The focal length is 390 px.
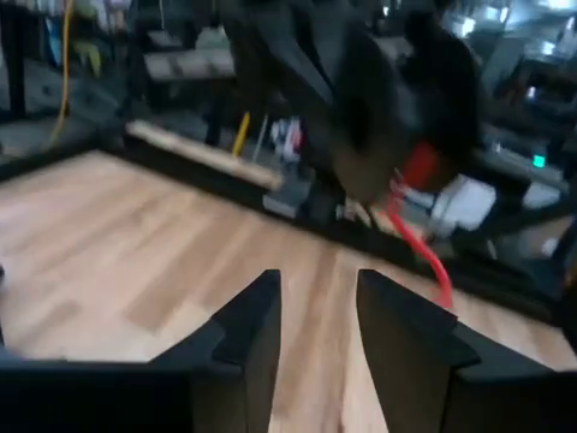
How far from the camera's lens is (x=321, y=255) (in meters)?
0.532

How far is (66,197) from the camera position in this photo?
475 millimetres

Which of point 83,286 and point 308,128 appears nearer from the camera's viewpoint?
point 308,128

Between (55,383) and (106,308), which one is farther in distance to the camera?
(106,308)

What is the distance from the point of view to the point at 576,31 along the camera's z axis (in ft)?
9.938

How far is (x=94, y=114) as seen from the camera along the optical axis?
3.145m

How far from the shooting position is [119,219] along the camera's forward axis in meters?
0.466

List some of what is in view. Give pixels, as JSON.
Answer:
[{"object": "raised red cord", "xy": [422, 245]}]

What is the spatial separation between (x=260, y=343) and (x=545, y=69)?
3889mm

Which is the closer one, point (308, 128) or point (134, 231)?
point (308, 128)

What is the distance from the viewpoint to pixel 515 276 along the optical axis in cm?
60.2

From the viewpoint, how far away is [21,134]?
8.046 feet

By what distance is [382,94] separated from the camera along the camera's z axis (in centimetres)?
15.9

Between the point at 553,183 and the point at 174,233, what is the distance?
2.526 ft

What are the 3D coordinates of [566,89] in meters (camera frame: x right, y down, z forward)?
(2.209, -1.009, 3.166)

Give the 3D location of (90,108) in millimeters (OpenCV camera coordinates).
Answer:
(-1677, -912, 3220)

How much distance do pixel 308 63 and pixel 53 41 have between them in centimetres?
376.3

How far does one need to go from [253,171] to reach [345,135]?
0.544 meters
